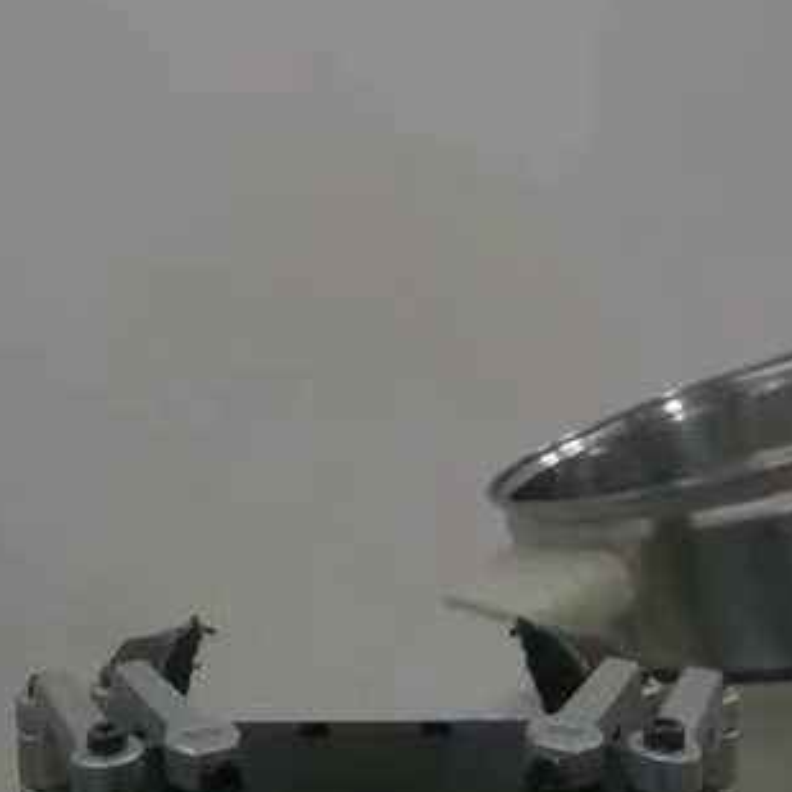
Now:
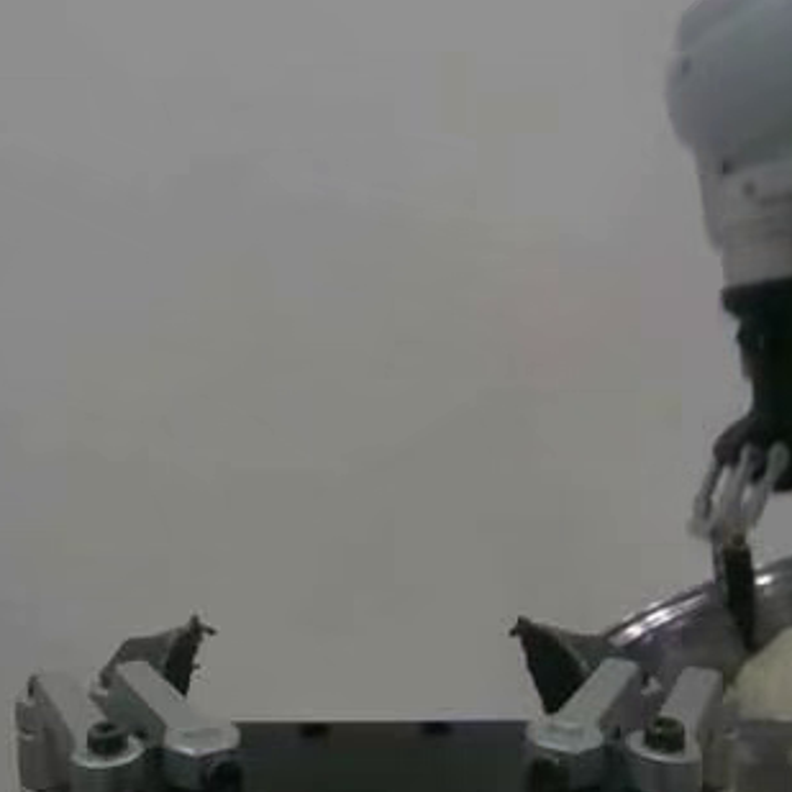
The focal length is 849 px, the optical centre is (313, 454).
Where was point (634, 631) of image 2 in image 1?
[549, 460]
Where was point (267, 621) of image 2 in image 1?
[188, 500]
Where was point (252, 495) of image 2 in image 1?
[163, 372]
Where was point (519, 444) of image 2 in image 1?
[431, 306]
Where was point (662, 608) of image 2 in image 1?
[577, 438]
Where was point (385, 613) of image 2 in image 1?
[307, 484]
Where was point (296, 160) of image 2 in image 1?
[182, 13]
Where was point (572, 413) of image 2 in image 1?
[483, 272]
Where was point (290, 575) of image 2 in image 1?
[208, 451]
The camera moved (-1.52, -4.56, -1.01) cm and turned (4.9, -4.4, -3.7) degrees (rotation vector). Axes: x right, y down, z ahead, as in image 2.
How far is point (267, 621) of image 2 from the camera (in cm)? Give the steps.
Same point in image 1: (188, 500)
Lens distortion: small
With the camera's turn undone = (188, 500) rotated by (-4.9, 4.4, 3.7) degrees = (248, 567)
Disparity in y = 567 - 621 = -54 px
Pixels from centre = 567 - 454 = 113 px
Depth = (focal length × move down - pixels from centre × move ahead) / disparity = (849 × (-4.56) - 113 × (-1.01)) / (-54) = (-3871.44 - (-114.13)) / (-54) = -3757.31 / (-54) = 69.6 cm
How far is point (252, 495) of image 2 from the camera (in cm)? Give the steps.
Same point in image 1: (163, 372)
Lens distortion: small
With the camera's turn undone = (163, 372) rotated by (-4.9, 4.4, 3.7) degrees = (233, 438)
Disparity in y = 438 - 495 = -57 px
Pixels from centre = 438 - 454 = -16 px
Depth = (focal length × move down - pixels from centre × move ahead) / disparity = (849 × (-4.56) - (-16) × (-1.01)) / (-57) = (-3871.44 - 16.16) / (-57) = -3887.6 / (-57) = 68.2 cm
